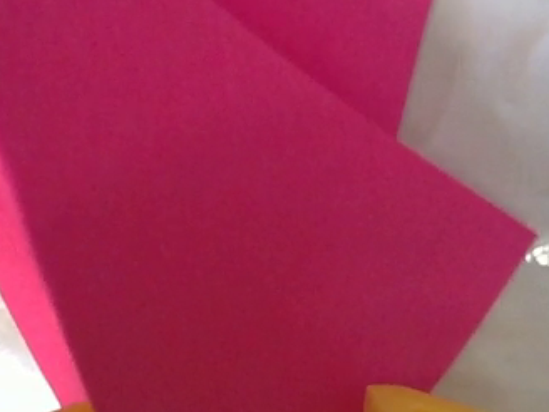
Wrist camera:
**Question:** How far away does pixel (213, 218) sit from the point where this was shot?
**Answer:** 7.6cm

**Question:** Guess how far pixel (506, 59) is from the lens.
**Answer:** 9.5cm

**Question:** camera to pixel (97, 51) distance pls
**Answer:** 6.2cm

**Question:** nearer the camera? pixel (37, 81) or pixel (305, 280)
**Answer:** pixel (37, 81)

**Question:** Distance of pixel (97, 51) relative to pixel (213, 218)?
**Answer:** 2.3cm

**Question:** 16cm: is pixel (397, 156) farther than that from the camera?
**Answer:** no

**Question:** Let me know whether pixel (265, 394) is farther from the camera than 20cm.
**Answer:** no

